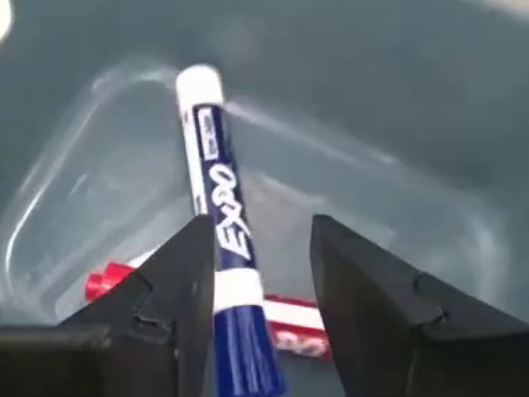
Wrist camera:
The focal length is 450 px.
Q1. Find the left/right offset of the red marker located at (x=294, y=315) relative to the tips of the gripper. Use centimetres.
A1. 1.1 to the right

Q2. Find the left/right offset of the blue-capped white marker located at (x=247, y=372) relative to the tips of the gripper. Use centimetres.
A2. 0.4 to the left

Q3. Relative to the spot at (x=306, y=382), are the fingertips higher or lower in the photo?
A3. higher

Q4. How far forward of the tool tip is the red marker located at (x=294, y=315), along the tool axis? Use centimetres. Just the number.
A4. 1.9

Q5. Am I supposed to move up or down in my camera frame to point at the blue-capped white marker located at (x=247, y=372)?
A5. down

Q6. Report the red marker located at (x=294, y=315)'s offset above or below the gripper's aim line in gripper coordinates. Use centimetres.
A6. 3.8 down

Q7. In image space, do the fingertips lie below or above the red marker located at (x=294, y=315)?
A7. above

